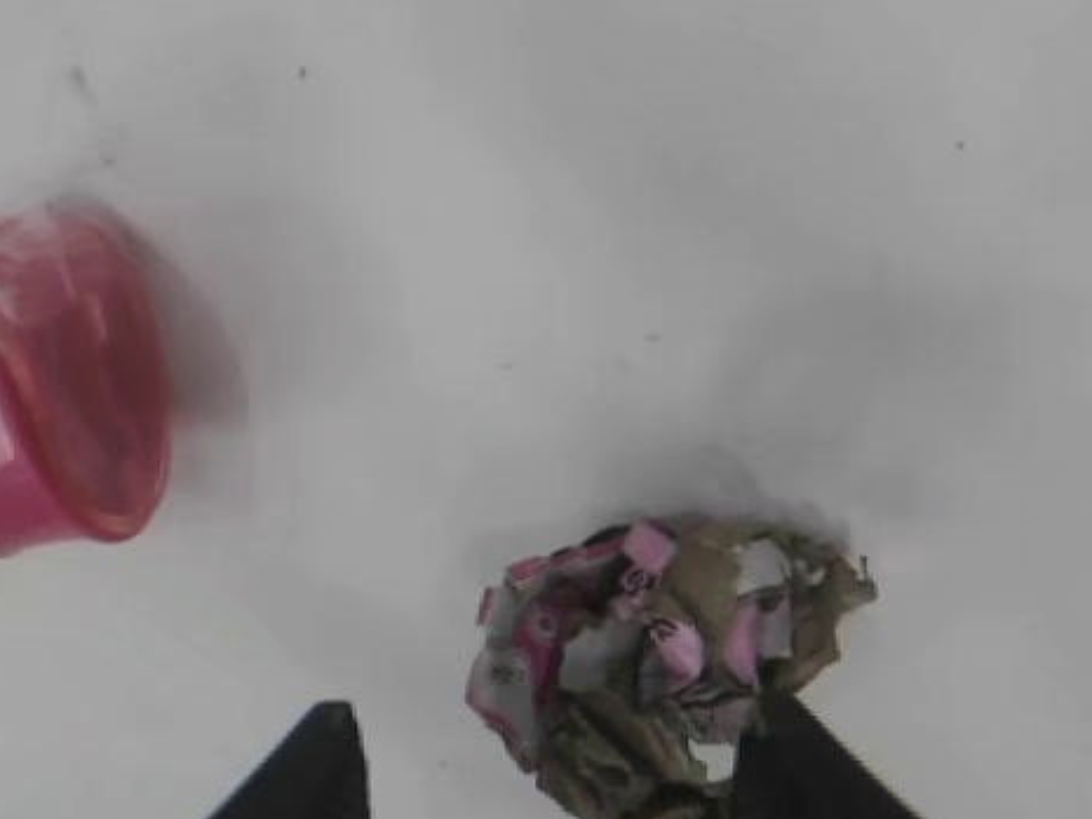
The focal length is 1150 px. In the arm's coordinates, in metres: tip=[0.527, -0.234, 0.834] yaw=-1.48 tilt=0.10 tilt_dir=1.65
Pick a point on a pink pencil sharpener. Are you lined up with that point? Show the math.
Pink pencil sharpener: at (17, 404)
Where the gripper would land: (561, 586)
Gap right in the image ~ -0.059 m
Gap up in the image ~ 0.029 m
Image right, in the arm's axes = (cos(yaw), sin(yaw)) = (cos(-1.48), sin(-1.48)) = (0.091, -0.996)
Image up, in the arm's axes = (-sin(yaw), cos(yaw)) = (0.996, 0.091)
Move = gap right * image right + gap up * image up = -0.059 * (0.091, -0.996) + 0.029 * (0.996, 0.091) = (0.024, 0.061) m
New position = tip + move = (0.527, -0.234) + (0.024, 0.061) = (0.551, -0.173) m
Length of the move = sqrt(0.024**2 + 0.061**2) = 0.066 m
Lined up (within 0.02 m)? 0.066 >= 0.02, so no
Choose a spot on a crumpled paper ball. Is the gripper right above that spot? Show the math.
Crumpled paper ball: at (656, 653)
Where the gripper would land: (561, 586)
Gap right in the image ~ 0.012 m
Gap up in the image ~ -0.008 m
Image right, in the arm's axes = (cos(yaw), sin(yaw)) = (cos(-1.48), sin(-1.48)) = (0.091, -0.996)
Image up, in the arm's axes = (-sin(yaw), cos(yaw)) = (0.996, 0.091)
Move = gap right * image right + gap up * image up = 0.012 * (0.091, -0.996) + (-0.008) * (0.996, 0.091) = (-0.007, -0.013) m
New position = tip + move = (0.527, -0.234) + (-0.007, -0.013) = (0.520, -0.247) m
Length of the move = sqrt((-0.007)**2 + (-0.013)**2) = 0.015 m
Lined up (within 0.02 m)? 0.015 < 0.02, so yes
